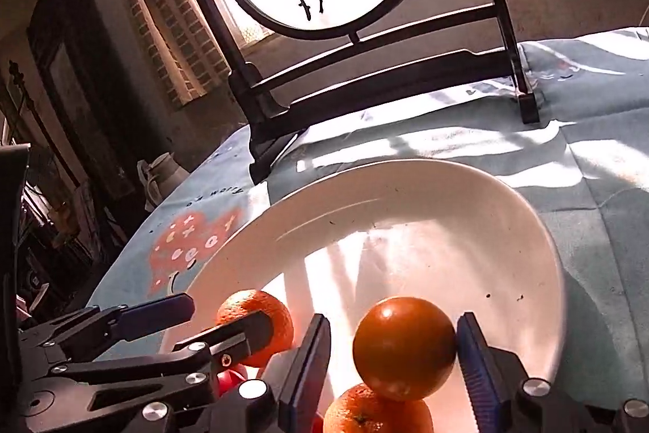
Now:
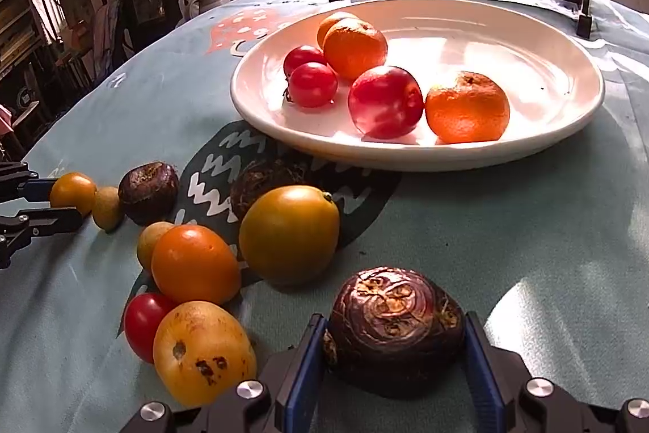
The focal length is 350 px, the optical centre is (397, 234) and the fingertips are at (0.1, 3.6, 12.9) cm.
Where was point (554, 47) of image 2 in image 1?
[495, 209]
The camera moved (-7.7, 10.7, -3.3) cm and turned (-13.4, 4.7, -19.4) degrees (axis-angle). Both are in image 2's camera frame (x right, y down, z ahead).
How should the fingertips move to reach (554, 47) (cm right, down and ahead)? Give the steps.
Same point in image 1: (495, 209)
Lens distortion: too large to triangulate
Depth ≈ 23.5 cm
Right of the camera ≈ 12.9 cm
Down from the camera ≈ -15.2 cm
Offset = (right, down, depth) - fingertips = (12.9, -15.2, 23.5) - (0.1, 3.6, 12.9) = (12.8, -18.8, 10.6) cm
Between the fingers? no
